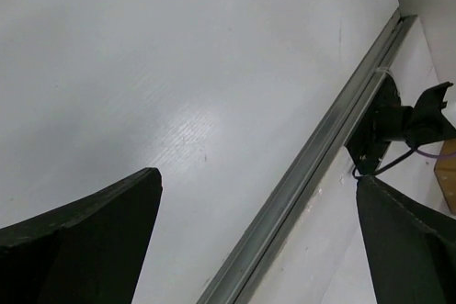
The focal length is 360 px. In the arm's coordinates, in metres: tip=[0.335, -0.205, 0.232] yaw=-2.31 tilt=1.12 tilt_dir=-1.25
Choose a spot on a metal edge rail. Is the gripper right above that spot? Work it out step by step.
Metal edge rail: at (290, 190)
Where the gripper would land: (79, 160)
Offset right in the image ≈ 0.273 m
Offset up in the image ≈ -0.047 m
Image right, in the arm's axes = (cos(yaw), sin(yaw)) = (cos(-2.31), sin(-2.31)) = (-0.674, -0.739)
Image up, in the arm's axes = (-sin(yaw), cos(yaw)) = (0.739, -0.674)
Move = offset right * image right + offset up * image up = 0.273 * (-0.674, -0.739) + (-0.047) * (0.739, -0.674) = (-0.219, -0.170) m
New position = tip + move = (0.335, -0.205) + (-0.219, -0.170) = (0.116, -0.375) m
Distance to move = sqrt((-0.219)^2 + (-0.170)^2) = 0.277 m
Lined up (within 0.02 m)? 0.277 >= 0.02, so no
